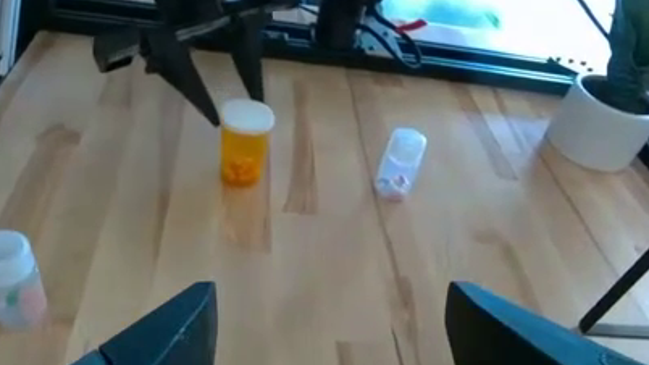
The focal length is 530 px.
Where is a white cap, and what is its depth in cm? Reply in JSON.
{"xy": [246, 113], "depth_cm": 43.7}
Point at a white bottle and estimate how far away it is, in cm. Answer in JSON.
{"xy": [2, 254], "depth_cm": 30.5}
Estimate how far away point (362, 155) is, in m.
0.54
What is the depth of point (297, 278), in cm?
40.8
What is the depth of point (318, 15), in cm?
64.2
